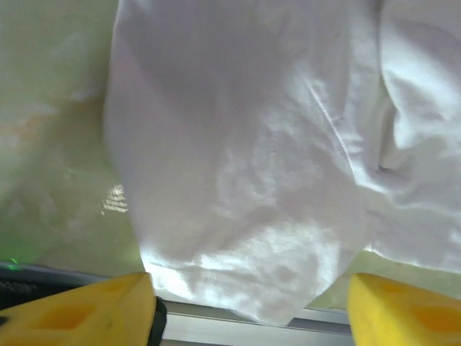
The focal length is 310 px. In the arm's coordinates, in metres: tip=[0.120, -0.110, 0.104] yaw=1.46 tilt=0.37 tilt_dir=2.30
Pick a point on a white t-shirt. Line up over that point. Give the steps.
White t-shirt: pixel (246, 158)
Where the gripper would land: (211, 188)
Gap right in the picture ≈ 0.021 m
Gap up in the picture ≈ 0.016 m
Picture right, in the arm's axes = (cos(yaw), sin(yaw)) = (cos(1.46), sin(1.46)) = (0.111, 0.994)
Picture up, in the arm's axes = (-sin(yaw), cos(yaw)) = (-0.994, 0.111)
Move = gap right × picture right + gap up × picture up = 0.021 × (0.111, 0.994) + 0.016 × (-0.994, 0.111) = (-0.014, 0.023) m
New position = tip + move = (0.120, -0.110) + (-0.014, 0.023) = (0.106, -0.087) m
Distance to move = √((-0.014)² + 0.023²) = 0.027 m
Lined up already (within 0.02 m)? 0.027 ≥ 0.02, so no
